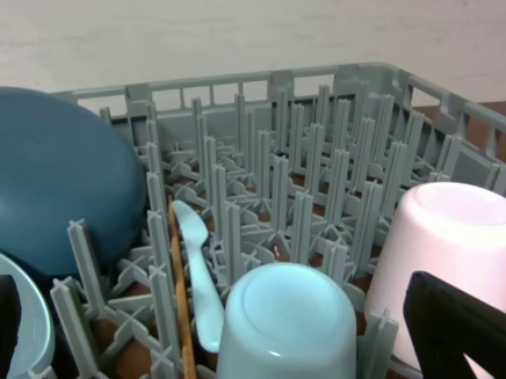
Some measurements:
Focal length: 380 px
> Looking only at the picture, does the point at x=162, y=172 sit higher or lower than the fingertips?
higher
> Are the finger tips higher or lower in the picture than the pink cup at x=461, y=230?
lower
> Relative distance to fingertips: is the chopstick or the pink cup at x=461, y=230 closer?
the pink cup
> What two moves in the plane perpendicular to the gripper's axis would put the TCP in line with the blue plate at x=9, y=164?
5.7 inches left, 1.4 inches down
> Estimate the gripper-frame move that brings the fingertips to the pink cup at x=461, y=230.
4.6 inches right, 1.1 inches down, 3.1 inches forward
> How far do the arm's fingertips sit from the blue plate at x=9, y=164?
8.9 inches
